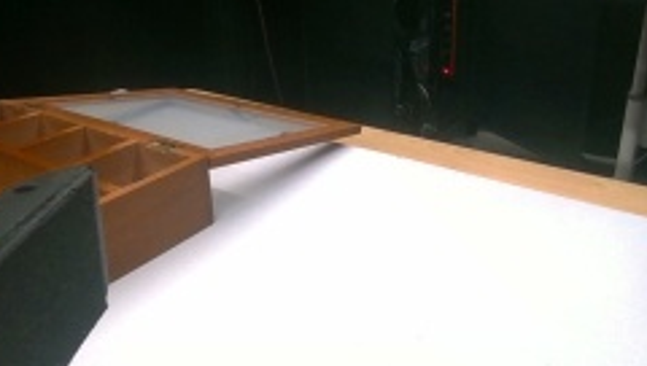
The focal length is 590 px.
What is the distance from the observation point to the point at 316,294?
331mm

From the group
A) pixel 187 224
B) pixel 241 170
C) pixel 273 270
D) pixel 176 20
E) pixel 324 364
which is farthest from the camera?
pixel 176 20

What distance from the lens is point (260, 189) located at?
1.503ft

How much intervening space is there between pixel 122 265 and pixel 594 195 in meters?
0.353

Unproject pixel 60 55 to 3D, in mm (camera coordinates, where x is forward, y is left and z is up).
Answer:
(1348, 617, 301)

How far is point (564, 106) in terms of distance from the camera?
6.247 ft

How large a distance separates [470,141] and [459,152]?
1.922 meters

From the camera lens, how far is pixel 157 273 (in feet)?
1.157

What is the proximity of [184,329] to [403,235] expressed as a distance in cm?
15.6

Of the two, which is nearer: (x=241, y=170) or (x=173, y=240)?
(x=173, y=240)

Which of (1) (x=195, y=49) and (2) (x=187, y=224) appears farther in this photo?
(1) (x=195, y=49)

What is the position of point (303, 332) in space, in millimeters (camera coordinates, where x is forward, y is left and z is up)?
(301, 10, -75)

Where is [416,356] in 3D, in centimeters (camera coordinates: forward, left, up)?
(28.3, -4.4, -8.2)

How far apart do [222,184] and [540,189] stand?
25.3cm

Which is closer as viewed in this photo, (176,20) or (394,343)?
(394,343)

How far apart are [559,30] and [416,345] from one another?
5.933ft

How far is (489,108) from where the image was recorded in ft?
7.474

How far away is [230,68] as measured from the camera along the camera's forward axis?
1.652 metres

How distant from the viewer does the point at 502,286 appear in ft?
1.095

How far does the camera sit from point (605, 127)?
1875 millimetres

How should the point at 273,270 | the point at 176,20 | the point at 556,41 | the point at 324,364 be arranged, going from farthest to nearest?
the point at 556,41 > the point at 176,20 > the point at 273,270 > the point at 324,364

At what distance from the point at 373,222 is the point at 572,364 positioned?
6.41 inches

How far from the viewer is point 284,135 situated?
1.549 ft
